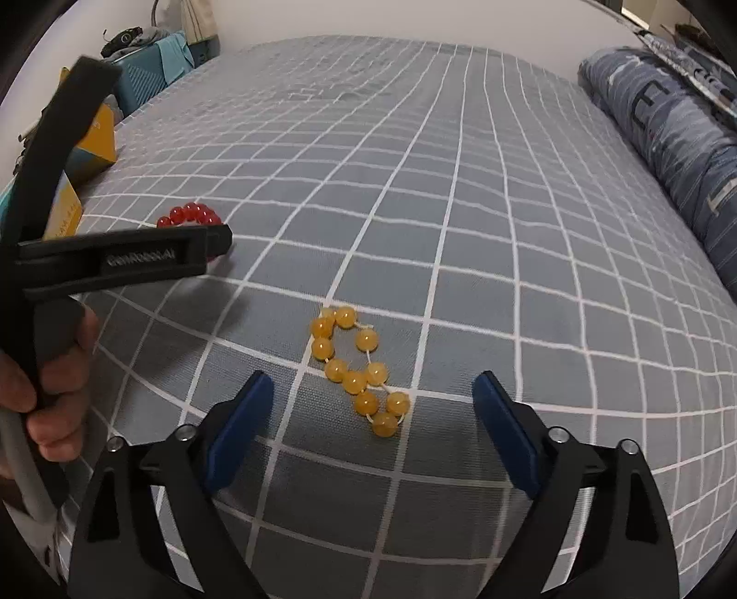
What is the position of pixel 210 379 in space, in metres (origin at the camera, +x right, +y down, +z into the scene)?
(-0.078, 0.037, 0.114)

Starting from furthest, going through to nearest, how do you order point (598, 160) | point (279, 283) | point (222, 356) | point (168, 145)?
point (598, 160), point (168, 145), point (279, 283), point (222, 356)

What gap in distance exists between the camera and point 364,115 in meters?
0.315

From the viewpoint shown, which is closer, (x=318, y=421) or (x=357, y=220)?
(x=318, y=421)

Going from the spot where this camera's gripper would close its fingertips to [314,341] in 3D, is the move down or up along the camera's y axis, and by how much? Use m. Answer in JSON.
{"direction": "up", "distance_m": 0.018}

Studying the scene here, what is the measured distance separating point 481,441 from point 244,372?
0.109m

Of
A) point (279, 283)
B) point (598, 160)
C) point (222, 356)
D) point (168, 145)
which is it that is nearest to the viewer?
point (222, 356)

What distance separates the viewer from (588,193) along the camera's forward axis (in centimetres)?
24.2

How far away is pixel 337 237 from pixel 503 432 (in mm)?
137

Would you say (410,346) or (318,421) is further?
(410,346)

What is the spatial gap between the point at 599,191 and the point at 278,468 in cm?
40.6

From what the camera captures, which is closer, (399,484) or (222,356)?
(399,484)

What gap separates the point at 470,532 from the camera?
8.1 centimetres

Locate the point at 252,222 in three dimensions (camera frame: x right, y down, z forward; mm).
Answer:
(-84, -53, 177)

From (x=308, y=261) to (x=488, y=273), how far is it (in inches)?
4.10

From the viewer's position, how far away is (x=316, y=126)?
0.290 metres

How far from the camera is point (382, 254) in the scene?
6.35 inches

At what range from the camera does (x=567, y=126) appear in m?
0.401

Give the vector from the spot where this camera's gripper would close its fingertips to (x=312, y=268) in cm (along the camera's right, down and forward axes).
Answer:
(-3.6, -5.4, 2.4)

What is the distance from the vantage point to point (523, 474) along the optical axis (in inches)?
2.42

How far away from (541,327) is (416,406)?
0.082 metres

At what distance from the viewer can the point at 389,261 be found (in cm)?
15.9

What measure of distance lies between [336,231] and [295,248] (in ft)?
0.092

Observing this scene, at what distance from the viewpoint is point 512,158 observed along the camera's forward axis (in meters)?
0.271

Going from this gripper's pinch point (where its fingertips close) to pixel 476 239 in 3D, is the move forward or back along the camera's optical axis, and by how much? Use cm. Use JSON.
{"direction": "forward", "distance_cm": 4.4}

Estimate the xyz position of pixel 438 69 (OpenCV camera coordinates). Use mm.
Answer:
(155, -570, 517)

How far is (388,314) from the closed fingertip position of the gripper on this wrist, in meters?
0.031
